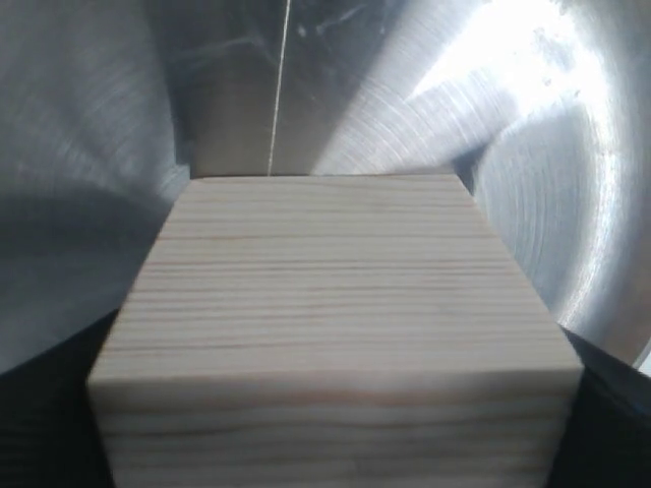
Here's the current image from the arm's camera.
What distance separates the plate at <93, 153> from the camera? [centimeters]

13.7 cm.

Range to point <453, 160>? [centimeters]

14.3 cm.

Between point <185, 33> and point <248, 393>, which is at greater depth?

Point <185, 33>.

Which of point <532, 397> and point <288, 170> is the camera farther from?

Point <288, 170>.

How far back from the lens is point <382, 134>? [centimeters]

13.9 cm.

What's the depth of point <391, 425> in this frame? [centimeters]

7.6 cm.

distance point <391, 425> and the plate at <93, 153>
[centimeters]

10.7 cm.

